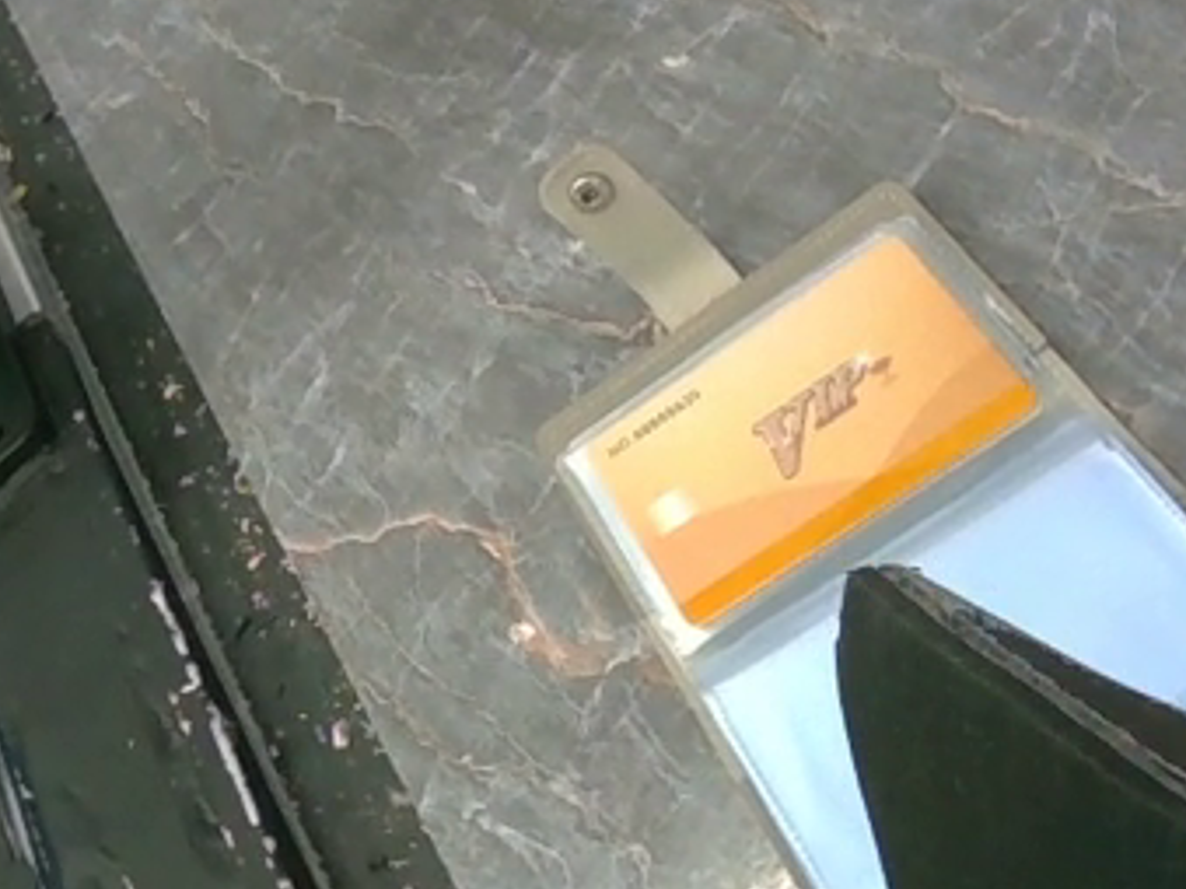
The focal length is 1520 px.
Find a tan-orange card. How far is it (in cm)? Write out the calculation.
Pixel: (858, 386)
Edge pixels: (630, 542), (970, 315)
Span in the image = sqrt((970 - 630)**2 + (542 - 315)**2) = 409 px
Real span ~ 8.7 cm
Distance from the camera = focal length * real span / span in the image = 1520 * 8.7 / 409 = 32.3 cm
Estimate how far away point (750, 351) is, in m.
0.34
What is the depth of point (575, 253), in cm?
39.4
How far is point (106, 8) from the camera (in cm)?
55.3
